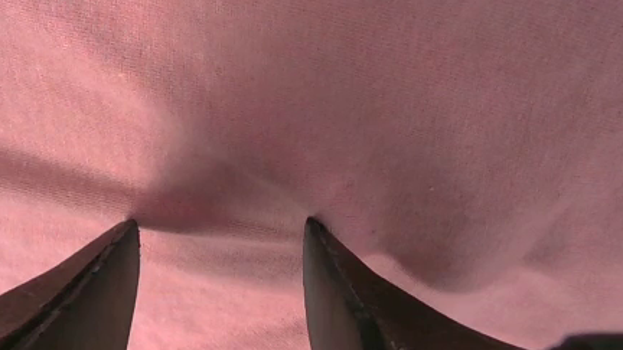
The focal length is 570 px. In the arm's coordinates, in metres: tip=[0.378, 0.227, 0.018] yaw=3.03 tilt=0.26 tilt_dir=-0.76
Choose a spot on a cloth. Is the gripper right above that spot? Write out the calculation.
Cloth: pixel (408, 35)
Spot straight below the gripper: (223, 221)
Offset right in the picture ≈ 0.037 m
Offset up in the picture ≈ 0.061 m
Picture right, in the arm's axes = (cos(yaw), sin(yaw)) = (cos(3.03), sin(3.03)) = (-0.994, 0.111)
Picture up, in the arm's axes = (-sin(yaw), cos(yaw)) = (-0.111, -0.994)
Move = offset right × picture right + offset up × picture up = 0.037 × (-0.994, 0.111) + 0.061 × (-0.111, -0.994) = (-0.044, -0.057) m
New position = tip + move = (0.378, 0.227) + (-0.044, -0.057) = (0.334, 0.170) m
Length of the move = √((-0.044)² + (-0.057)²) = 0.072 m
Lined up (within 0.02 m)? 0.072 ≥ 0.02, so no
